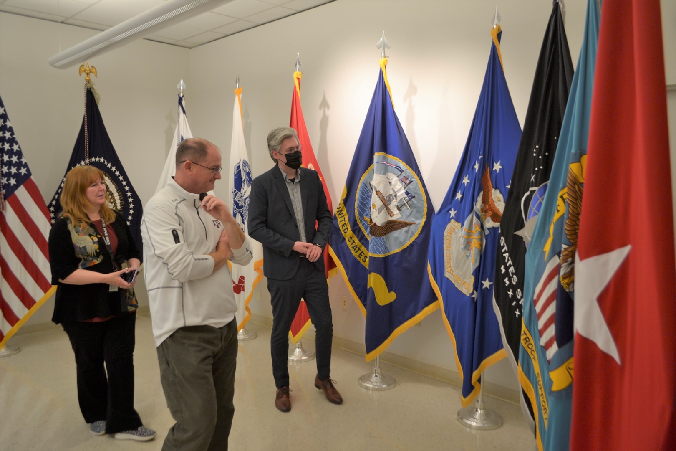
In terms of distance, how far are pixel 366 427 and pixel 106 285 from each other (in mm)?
1662

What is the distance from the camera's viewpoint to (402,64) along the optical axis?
354cm

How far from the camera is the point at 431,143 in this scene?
11.2ft

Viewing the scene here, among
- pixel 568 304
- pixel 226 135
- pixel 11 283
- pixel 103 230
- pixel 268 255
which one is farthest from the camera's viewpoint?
pixel 226 135

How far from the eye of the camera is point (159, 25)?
124 inches

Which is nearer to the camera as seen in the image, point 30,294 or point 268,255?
point 268,255

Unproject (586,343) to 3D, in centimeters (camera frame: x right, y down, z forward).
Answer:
(52, 25, 99)

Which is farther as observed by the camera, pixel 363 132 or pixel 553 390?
pixel 363 132

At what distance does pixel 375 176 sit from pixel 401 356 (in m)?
1.47

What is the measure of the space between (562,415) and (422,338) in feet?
8.24

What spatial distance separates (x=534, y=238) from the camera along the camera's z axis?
136cm

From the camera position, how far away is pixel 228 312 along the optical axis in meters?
1.90

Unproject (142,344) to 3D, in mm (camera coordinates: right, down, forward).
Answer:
(-1771, 1078, 4297)

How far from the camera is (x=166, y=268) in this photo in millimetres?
1761

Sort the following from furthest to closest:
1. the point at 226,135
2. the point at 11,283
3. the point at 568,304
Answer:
the point at 226,135 → the point at 11,283 → the point at 568,304

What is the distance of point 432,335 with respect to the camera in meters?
3.52

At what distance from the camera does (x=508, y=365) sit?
3094 millimetres

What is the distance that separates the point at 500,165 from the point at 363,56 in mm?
1677

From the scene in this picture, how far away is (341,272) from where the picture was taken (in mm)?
3596

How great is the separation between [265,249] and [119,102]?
120 inches

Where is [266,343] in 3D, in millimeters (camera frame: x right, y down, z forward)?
(-645, 1069, 4293)

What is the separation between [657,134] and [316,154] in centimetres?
349

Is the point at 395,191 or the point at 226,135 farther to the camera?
the point at 226,135
